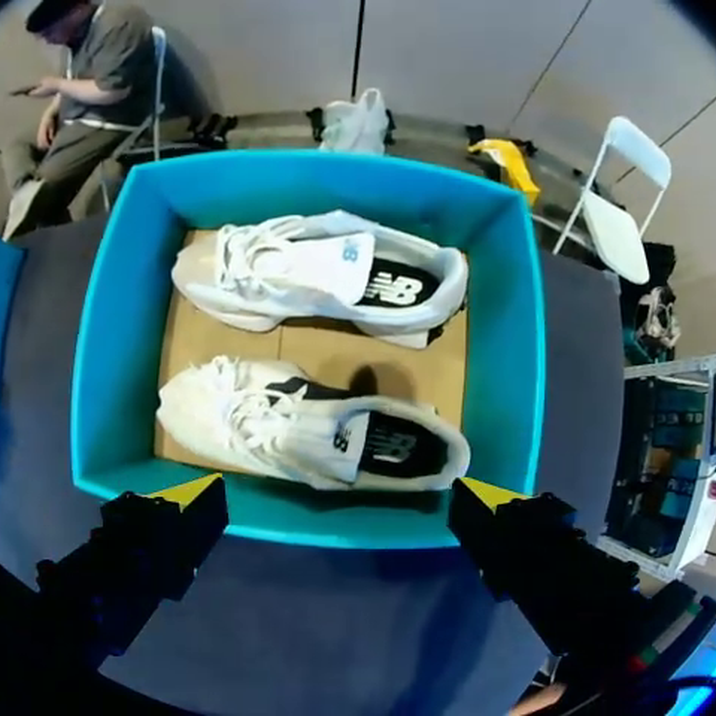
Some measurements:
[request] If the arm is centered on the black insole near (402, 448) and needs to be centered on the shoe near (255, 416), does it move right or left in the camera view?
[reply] Left
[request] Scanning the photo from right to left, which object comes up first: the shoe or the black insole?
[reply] The black insole
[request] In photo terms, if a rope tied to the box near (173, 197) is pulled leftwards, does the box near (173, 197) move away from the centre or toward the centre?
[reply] Away from the centre
